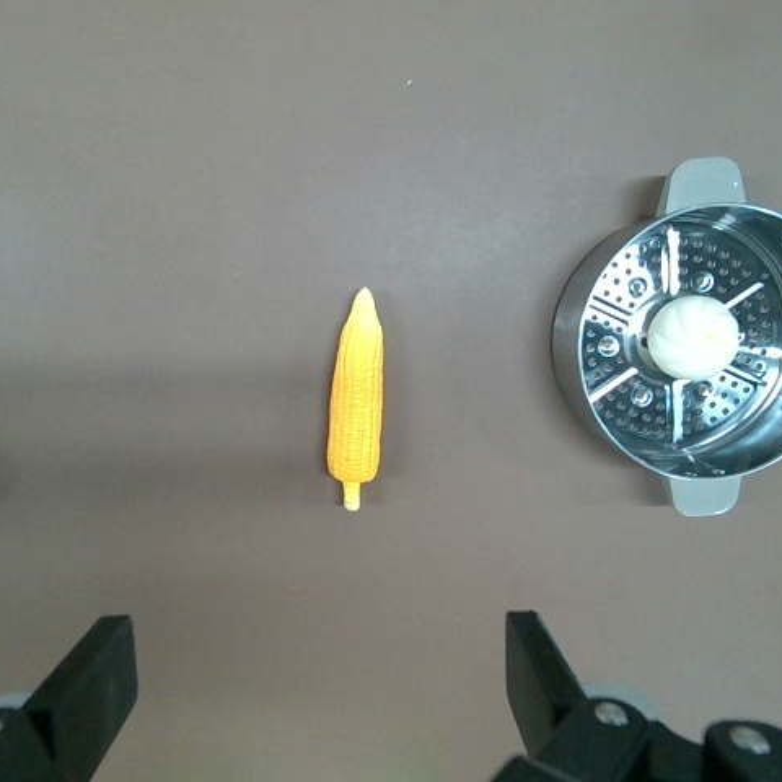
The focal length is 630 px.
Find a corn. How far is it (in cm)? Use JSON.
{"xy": [354, 422], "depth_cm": 58.2}
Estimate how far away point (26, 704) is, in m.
0.117
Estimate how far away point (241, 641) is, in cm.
66.2
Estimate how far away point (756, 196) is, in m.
0.588
